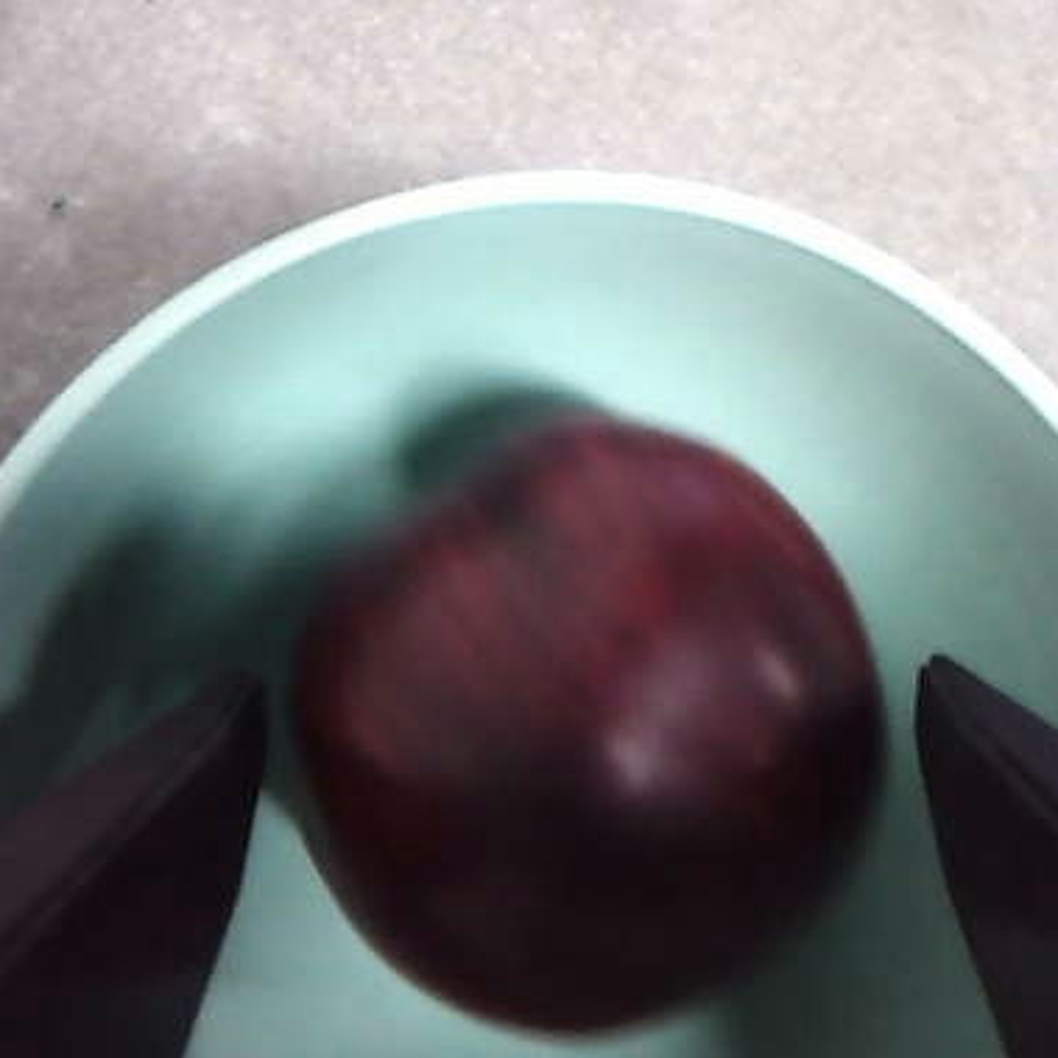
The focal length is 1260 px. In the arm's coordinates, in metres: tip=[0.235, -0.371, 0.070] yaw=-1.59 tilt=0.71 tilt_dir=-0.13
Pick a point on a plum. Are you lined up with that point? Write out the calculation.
Plum: at (590, 713)
Going straight down, the gripper lands at: (606, 700)
Offset right in the picture: about -0.004 m
Offset up in the picture: about -0.003 m
Picture right, in the arm's axes = (cos(yaw), sin(yaw)) = (cos(-1.59), sin(-1.59)) = (-0.019, -1.000)
Picture up, in the arm's axes = (-sin(yaw), cos(yaw)) = (1.000, -0.019)
Move = offset right * picture right + offset up * picture up = -0.004 * (-0.019, -1.000) + (-0.003) * (1.000, -0.019) = (-0.003, 0.004) m
New position = tip + move = (0.235, -0.371) + (-0.003, 0.004) = (0.232, -0.367) m
Length of the move = sqrt((-0.003)^2 + 0.004^2) = 0.005 m
Lined up (within 0.02 m)? 0.005 < 0.02, so yes
